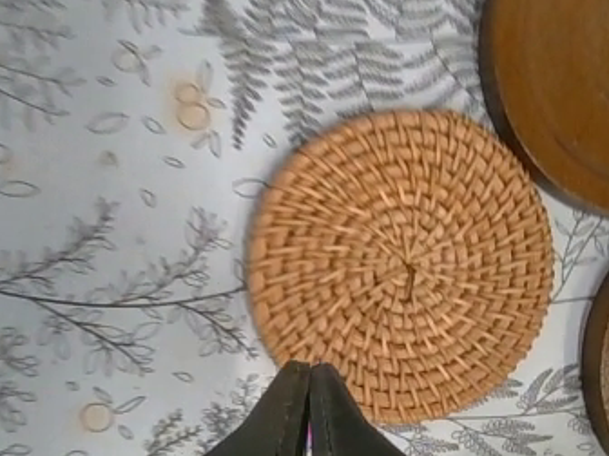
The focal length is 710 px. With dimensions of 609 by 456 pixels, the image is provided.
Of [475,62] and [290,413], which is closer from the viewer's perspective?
[290,413]

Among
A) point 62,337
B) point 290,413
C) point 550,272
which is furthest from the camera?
point 550,272

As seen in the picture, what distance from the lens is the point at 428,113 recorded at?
0.719 feet

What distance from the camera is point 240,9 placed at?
0.704ft

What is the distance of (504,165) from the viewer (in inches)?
8.80

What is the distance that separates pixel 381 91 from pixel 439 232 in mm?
47

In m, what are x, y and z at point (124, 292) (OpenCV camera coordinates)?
(-0.053, 0.019, 0.208)

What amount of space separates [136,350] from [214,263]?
3.5 cm

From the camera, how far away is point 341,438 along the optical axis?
9.7 cm

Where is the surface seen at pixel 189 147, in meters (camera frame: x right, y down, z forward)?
(-0.034, -0.023, 0.212)

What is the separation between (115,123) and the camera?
20.8cm

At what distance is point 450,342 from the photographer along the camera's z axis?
0.720 feet

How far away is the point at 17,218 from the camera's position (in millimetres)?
203

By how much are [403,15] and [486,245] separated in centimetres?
7.6

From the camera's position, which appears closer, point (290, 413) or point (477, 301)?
point (290, 413)

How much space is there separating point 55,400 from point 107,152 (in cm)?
7.4

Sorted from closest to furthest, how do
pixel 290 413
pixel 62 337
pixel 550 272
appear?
pixel 290 413, pixel 62 337, pixel 550 272

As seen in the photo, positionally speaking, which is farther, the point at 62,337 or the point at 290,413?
the point at 62,337

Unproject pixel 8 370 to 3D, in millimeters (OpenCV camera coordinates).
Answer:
(-85, 41, 202)

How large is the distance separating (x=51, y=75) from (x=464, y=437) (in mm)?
168

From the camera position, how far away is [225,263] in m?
0.213

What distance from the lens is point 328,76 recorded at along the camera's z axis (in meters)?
0.219

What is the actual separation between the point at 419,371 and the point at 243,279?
6.2 centimetres
